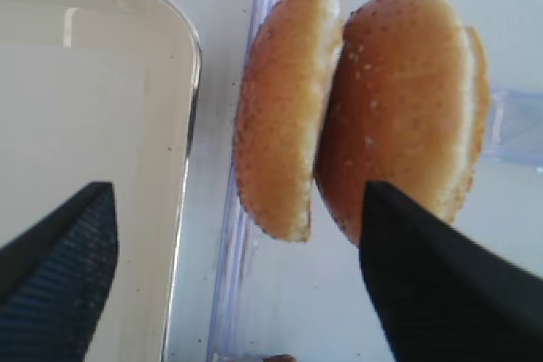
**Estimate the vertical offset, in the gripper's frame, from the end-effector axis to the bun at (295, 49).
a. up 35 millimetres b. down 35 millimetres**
a. up 35 millimetres

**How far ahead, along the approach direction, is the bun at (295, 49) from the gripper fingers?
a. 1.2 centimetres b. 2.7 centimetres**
b. 2.7 centimetres

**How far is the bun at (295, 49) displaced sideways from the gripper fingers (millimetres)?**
right 16 millimetres

